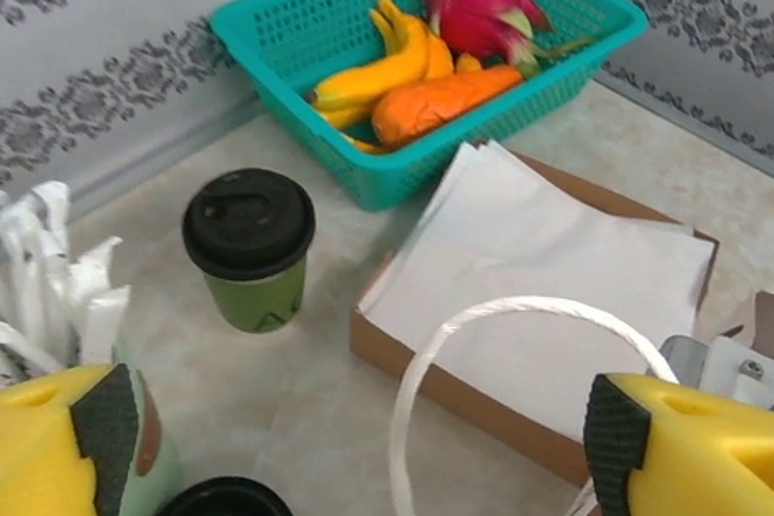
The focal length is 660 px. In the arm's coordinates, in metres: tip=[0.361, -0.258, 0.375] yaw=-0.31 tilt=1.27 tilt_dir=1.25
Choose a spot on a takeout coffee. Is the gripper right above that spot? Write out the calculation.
Takeout coffee: at (248, 249)
Where the gripper would land: below the picture
Offset right in the picture ≈ -0.061 m
Offset up in the picture ≈ 0.213 m
Picture right, in the arm's axes = (cos(yaw), sin(yaw)) = (cos(-0.31), sin(-0.31)) = (0.952, -0.305)
Picture up, in the arm's axes = (-sin(yaw), cos(yaw)) = (0.305, 0.952)
Move = offset right × picture right + offset up × picture up = -0.061 × (0.952, -0.305) + 0.213 × (0.305, 0.952) = (0.007, 0.221) m
Goal = tip + move = (0.361, -0.258) + (0.007, 0.221) = (0.368, -0.037) m
Distance to move = √(0.007² + 0.221²) = 0.221 m
Lined up (within 0.02 m)? 0.221 ≥ 0.02, so no
